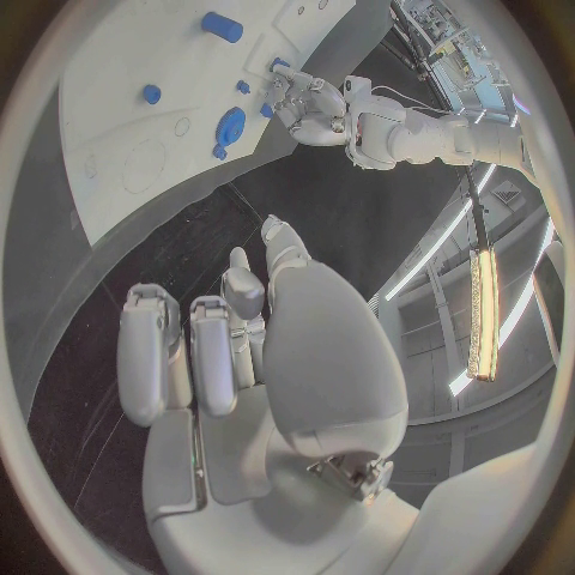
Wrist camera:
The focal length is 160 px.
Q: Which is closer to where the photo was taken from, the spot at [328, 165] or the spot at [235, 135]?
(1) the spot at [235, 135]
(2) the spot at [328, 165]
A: 1
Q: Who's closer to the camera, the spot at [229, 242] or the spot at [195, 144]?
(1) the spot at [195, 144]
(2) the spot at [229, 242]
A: 1
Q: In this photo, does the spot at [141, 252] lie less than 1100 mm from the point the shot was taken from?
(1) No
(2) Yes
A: 2
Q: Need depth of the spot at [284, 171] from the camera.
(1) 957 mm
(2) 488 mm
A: 1
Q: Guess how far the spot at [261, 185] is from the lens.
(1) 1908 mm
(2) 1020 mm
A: 2
